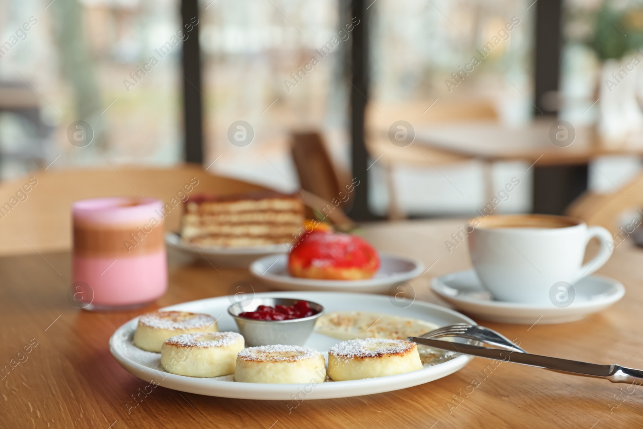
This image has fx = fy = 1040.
Q: Would the layered cake slice go between two walls 10 cm apart? Format: JSON
A: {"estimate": true}
Q: Compute the real length of the white coffee cup. (Unit: cm) A rough figure will do. Format: JSON
A: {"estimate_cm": 12}
Q: Find which of the white coffee cup and the cottage cheese pancake near (372, 359) lies farther from the camera. Format: JSON
A: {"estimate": "white coffee cup"}
Q: How far does the camera sit from the layered cake slice in cm? A rough figure will do. Format: JSON
A: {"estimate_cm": 119}
Q: What's the real length of the layered cake slice, longest dimension in cm? A rough figure will do. Format: JSON
A: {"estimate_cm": 14}
